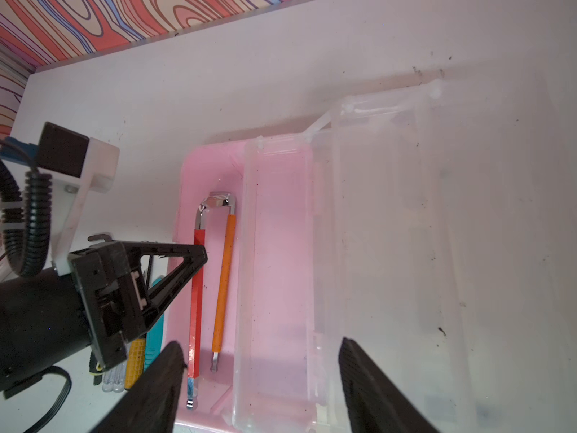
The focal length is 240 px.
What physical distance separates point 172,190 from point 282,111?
0.20 metres

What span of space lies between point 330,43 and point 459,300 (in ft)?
1.16

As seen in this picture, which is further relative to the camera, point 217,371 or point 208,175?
point 208,175

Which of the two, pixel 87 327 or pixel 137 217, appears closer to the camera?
pixel 87 327

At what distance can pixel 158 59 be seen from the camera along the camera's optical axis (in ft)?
1.44

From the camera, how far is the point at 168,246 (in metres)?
0.19

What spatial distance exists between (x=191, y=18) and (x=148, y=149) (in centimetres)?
26.6

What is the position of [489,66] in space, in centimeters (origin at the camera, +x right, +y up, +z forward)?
(23.3, 16.6, 32.1)

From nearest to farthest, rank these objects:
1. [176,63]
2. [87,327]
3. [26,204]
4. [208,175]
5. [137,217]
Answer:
[26,204]
[87,327]
[208,175]
[137,217]
[176,63]

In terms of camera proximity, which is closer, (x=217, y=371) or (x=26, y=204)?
(x=26, y=204)

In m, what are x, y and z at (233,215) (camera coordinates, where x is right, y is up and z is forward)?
(-0.076, 0.001, 0.321)

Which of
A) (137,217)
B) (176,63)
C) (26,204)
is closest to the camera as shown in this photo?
(26,204)

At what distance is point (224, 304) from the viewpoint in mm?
298

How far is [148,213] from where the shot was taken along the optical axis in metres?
0.36

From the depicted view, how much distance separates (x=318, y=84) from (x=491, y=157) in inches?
8.74

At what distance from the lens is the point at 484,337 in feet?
0.84

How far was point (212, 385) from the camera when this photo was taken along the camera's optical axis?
10.79 inches

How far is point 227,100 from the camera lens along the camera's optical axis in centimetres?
38.2

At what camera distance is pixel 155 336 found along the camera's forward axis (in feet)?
0.97

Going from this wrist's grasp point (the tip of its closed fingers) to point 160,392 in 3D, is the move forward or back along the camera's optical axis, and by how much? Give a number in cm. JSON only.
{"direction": "back", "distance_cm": 2.5}

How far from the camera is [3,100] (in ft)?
1.64

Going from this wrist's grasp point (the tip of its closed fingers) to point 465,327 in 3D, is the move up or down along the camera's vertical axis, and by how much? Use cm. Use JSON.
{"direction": "down", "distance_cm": 5.1}

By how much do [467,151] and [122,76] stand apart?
58.6 cm

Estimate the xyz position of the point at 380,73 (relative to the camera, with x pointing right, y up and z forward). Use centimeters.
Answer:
(12.0, 18.0, 34.4)

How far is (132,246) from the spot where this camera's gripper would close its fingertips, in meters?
0.12

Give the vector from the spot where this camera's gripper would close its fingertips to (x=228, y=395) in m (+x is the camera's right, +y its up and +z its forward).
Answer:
(-0.051, -0.129, 0.160)

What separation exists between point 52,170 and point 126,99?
37.6 cm
